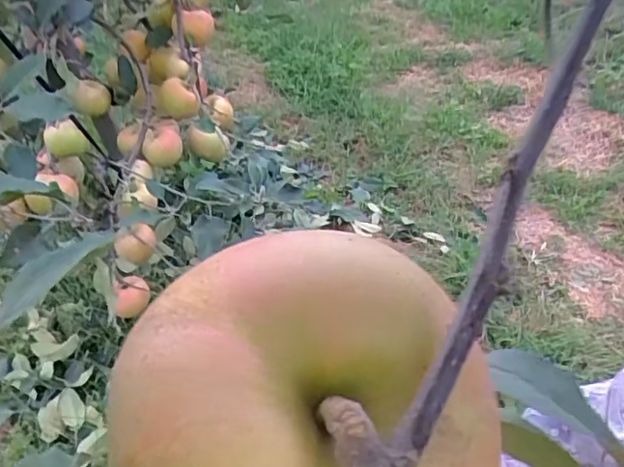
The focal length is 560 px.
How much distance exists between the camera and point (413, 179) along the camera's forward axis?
1.979 m

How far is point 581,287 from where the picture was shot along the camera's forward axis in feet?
5.070

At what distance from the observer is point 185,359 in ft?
0.335

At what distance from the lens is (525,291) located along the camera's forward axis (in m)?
1.538

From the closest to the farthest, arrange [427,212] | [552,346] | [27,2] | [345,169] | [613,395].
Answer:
1. [613,395]
2. [27,2]
3. [552,346]
4. [427,212]
5. [345,169]

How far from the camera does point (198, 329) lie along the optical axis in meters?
0.106

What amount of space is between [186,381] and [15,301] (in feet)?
0.972

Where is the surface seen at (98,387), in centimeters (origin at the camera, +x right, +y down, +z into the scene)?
(-45.7, 32.9, 118.8)

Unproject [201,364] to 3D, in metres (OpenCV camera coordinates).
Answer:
(-0.020, 0.024, 0.101)

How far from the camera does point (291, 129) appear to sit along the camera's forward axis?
2.293 meters

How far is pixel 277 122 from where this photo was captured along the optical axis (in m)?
2.325

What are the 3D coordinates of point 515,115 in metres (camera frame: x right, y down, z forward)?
(0.884, -0.514, 2.418)

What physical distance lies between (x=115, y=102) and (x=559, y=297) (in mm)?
1232

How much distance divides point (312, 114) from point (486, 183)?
82.0 cm

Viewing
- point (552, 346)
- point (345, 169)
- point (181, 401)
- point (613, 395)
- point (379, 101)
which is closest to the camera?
point (181, 401)

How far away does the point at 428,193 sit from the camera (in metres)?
1.935

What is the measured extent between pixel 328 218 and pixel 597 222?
85.2 centimetres

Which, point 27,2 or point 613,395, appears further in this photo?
point 27,2

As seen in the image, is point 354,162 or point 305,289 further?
point 354,162

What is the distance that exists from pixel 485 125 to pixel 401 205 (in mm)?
693

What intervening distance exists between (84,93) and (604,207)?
1.569 meters

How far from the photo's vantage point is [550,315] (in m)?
1.350

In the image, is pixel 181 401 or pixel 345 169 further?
pixel 345 169
